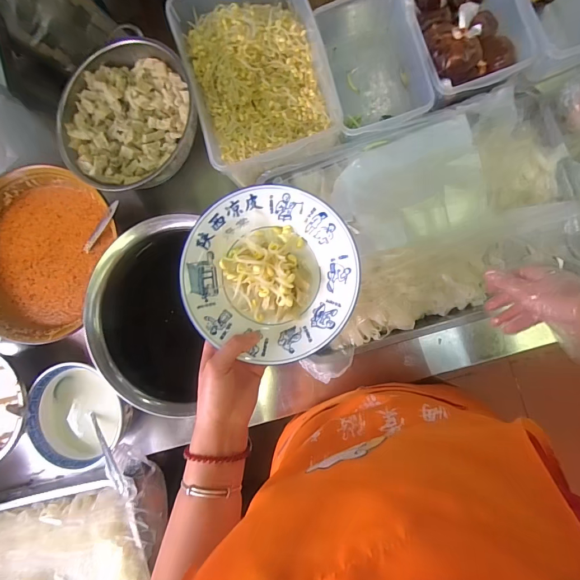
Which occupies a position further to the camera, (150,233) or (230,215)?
(150,233)

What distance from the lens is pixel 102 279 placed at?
54.3 centimetres

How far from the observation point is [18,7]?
0.91m

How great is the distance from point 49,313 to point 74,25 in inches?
35.44

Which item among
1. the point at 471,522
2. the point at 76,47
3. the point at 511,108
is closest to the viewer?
the point at 471,522

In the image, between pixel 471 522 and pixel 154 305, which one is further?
pixel 154 305

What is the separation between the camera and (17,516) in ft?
2.10

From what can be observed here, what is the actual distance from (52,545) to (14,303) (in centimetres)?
41.8

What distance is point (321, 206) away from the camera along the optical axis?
0.41 metres

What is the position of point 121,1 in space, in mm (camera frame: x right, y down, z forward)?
(-667, -1145, 1416)

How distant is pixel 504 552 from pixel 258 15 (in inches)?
28.73

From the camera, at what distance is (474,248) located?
1.856 ft

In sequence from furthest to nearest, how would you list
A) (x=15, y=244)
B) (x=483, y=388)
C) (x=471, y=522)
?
(x=483, y=388) > (x=15, y=244) > (x=471, y=522)

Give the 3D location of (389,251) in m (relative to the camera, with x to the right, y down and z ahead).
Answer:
(0.146, -0.056, 0.526)

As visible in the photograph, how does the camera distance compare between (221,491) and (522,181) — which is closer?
(221,491)

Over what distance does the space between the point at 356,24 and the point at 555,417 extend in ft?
4.32

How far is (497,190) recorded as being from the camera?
0.56 meters

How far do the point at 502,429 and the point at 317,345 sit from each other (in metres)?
0.19

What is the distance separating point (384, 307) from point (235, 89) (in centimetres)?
44.5

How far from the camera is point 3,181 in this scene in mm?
618

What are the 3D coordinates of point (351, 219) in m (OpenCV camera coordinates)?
(0.093, -0.107, 0.544)

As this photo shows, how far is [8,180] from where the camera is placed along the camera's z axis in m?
0.62

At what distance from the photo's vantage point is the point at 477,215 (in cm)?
53.9
